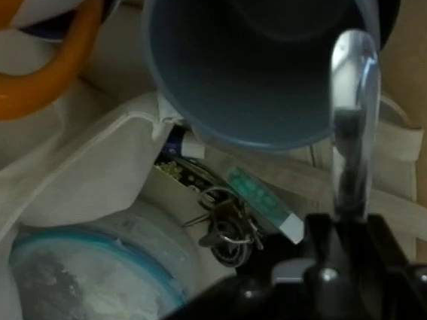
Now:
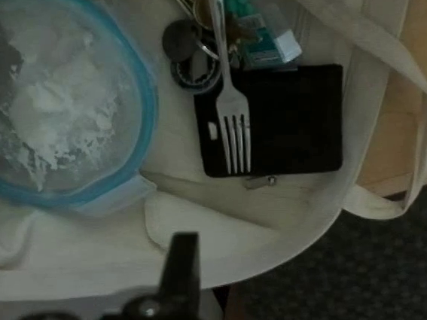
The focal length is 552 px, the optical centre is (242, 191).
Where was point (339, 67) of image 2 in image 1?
hidden
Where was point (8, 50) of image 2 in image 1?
[63, 276]
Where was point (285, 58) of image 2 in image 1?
[298, 241]
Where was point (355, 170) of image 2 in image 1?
hidden
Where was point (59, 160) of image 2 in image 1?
out of view
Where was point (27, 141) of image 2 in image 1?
out of view
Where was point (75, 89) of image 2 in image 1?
[122, 296]
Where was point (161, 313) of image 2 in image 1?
on the gripper
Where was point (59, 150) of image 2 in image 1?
out of view
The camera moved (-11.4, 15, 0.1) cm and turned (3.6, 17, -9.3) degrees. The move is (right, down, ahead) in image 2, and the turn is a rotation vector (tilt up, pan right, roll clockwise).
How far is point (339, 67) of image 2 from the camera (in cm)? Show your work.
Same point in image 1: hidden, so can't triangulate
Depth ≈ 41.8 cm
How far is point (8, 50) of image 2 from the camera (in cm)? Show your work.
Same point in image 1: (63, 276)
Lens distortion: small
Corrected for the turn = (63, 276) rotated by (-3.6, -17, 9.3) degrees = (-165, 279)
Parallax in y = 279 − 50 = 229 px
Pixels from centre = 279 − 191 = 88 px
Depth = (focal length × move down − pixels from centre × move ahead) / parallax = (552 × 15 − 88 × 0.1) / 229 = (8280 − 8.8) / 229 = 8271.2 / 229 = 36.1 cm
